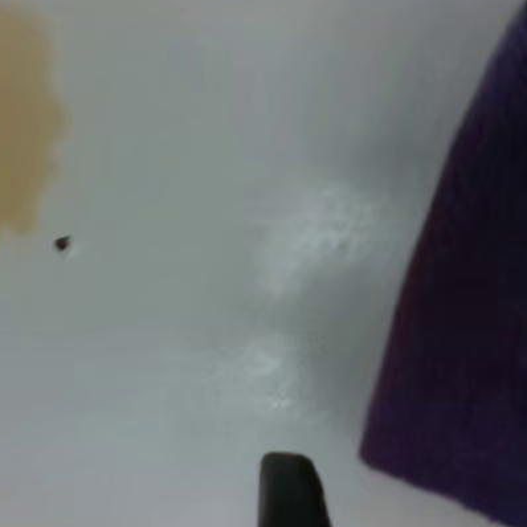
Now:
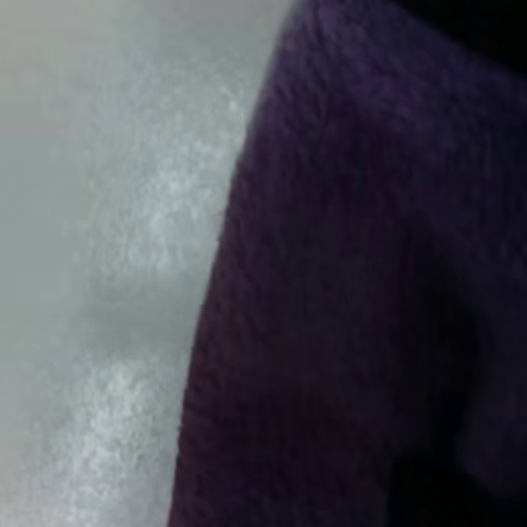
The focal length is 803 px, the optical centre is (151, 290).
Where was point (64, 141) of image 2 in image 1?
[287, 137]
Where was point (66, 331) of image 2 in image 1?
[282, 264]
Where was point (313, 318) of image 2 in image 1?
[454, 242]
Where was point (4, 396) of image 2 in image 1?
[238, 309]
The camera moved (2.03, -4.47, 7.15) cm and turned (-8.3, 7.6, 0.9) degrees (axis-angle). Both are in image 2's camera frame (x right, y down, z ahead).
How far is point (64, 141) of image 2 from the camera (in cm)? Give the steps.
In image 1: (287, 137)
Lens distortion: small
Without the rotation = (287, 137) rotated by (8.3, -7.6, -0.9) degrees = (179, 14)
Parallax in y = 14 − 141 = -127 px
Pixels from centre = 14 − 290 = -276 px
Depth = (focal length × move down − pixels from centre × move ahead) / parallax = (803 × (-4.47) − (-276) × 7.15) / (-127) = (-3589.41 − (-1973.4)) / (-127) = -1616.01 / (-127) = 12.7 cm
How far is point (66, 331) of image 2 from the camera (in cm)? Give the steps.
In image 1: (282, 264)
Lens distortion: small
Without the rotation = (282, 264) rotated by (8.3, -7.6, -0.9) degrees = (174, 146)
Parallax in y = 146 − 331 = -185 px
Pixels from centre = 146 − 290 = -144 px
Depth = (focal length × move down − pixels from centre × move ahead) / parallax = (803 × (-4.47) − (-144) × 7.15) / (-185) = (-3589.41 − (-1029.6)) / (-185) = -2559.81 / (-185) = 13.8 cm
